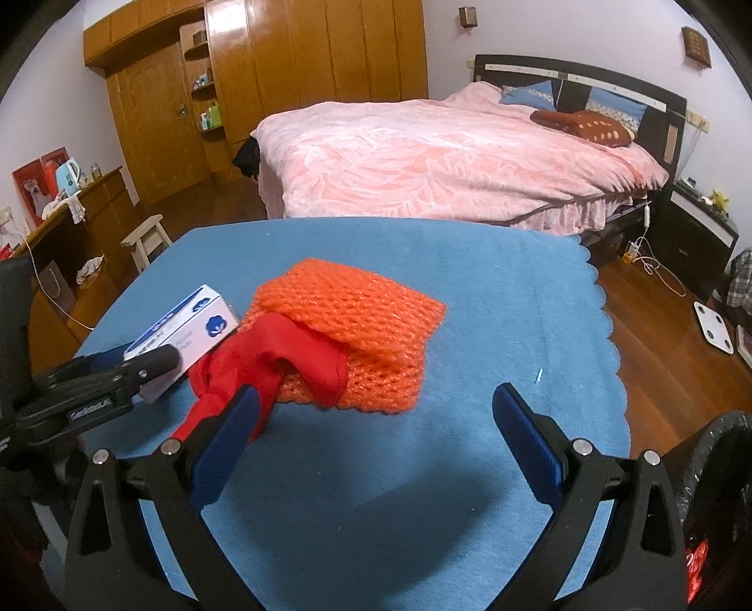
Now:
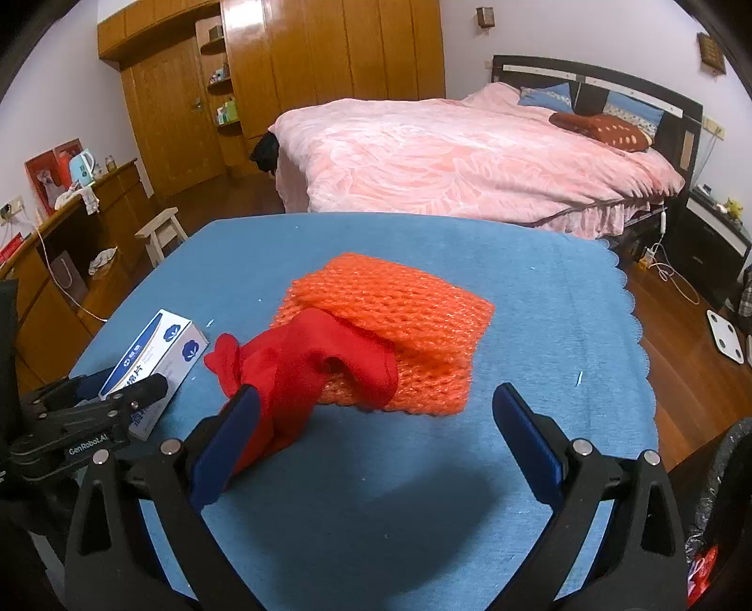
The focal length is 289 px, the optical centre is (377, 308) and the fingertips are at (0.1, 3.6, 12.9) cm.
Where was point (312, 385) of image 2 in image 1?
[269, 384]
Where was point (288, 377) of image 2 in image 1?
[246, 377]
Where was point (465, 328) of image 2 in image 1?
[409, 328]
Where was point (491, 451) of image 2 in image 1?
[450, 450]
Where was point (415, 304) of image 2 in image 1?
[363, 306]
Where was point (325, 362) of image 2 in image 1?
[275, 363]
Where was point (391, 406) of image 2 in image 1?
[344, 404]
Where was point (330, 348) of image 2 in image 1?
[279, 350]
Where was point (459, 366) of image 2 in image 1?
[407, 365]
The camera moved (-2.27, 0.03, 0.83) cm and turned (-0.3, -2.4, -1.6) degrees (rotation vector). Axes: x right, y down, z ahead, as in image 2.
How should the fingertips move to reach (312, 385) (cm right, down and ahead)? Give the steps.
Same point in image 1: (269, 384)
Lens distortion: too large to triangulate
Depth ≈ 14.4 cm
Right of the camera ≈ -3.4 cm
Down from the camera ≈ 4.0 cm
From the fingertips = (right, down, depth) - fingertips = (-3.4, 4.0, 14.4) - (0.1, 3.6, 12.9) = (-3.5, 0.4, 1.5) cm
Would the fingertips close on that exact spot? maybe
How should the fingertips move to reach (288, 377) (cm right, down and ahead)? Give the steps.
Same point in image 1: (246, 377)
Lens distortion: too large to triangulate
Depth ≈ 14.3 cm
Right of the camera ≈ -4.7 cm
Down from the camera ≈ 3.6 cm
From the fingertips = (right, down, depth) - fingertips = (-4.7, 3.6, 14.3) - (0.1, 3.6, 12.9) = (-4.8, 0.0, 1.4) cm
Would the fingertips close on that exact spot? maybe
